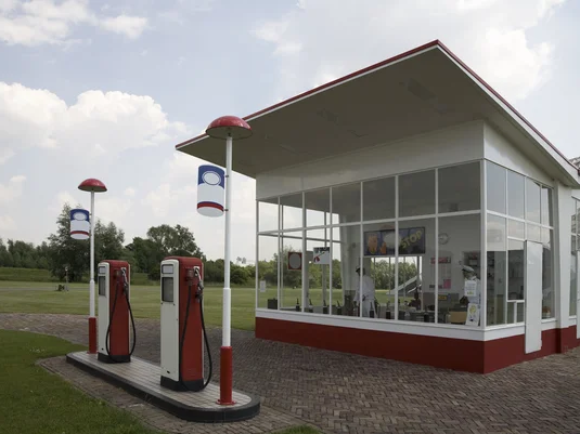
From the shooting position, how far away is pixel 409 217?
33.7ft

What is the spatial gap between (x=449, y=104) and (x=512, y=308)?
422 cm

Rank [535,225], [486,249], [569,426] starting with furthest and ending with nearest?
[535,225] > [486,249] > [569,426]

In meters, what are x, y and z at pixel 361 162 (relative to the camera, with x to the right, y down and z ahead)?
(1.58, -1.20, 11.28)

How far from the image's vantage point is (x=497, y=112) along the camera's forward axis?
8848mm

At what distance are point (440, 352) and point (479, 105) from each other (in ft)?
14.5

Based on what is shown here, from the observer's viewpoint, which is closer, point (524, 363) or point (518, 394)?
point (518, 394)

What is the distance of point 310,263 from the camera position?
1296cm

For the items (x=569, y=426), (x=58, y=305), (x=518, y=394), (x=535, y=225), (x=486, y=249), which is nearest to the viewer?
(x=569, y=426)

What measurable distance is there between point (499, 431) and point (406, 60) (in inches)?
199

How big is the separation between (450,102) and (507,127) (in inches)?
62.8

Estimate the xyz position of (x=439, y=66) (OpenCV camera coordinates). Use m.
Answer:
(2.22, -2.24, 7.61)

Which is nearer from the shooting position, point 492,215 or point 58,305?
point 492,215

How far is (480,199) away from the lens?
9.17 metres

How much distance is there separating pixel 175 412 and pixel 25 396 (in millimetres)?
2150

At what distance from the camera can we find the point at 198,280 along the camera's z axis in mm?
6617

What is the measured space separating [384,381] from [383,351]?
2.13 m

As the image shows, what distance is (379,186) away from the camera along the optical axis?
1116 centimetres

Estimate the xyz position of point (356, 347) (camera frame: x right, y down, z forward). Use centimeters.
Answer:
(138, 275, 1072)

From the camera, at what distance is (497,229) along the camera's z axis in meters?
9.63

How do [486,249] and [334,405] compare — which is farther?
[486,249]

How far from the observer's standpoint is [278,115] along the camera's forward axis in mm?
9888

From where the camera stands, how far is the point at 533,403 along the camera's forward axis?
23.0ft
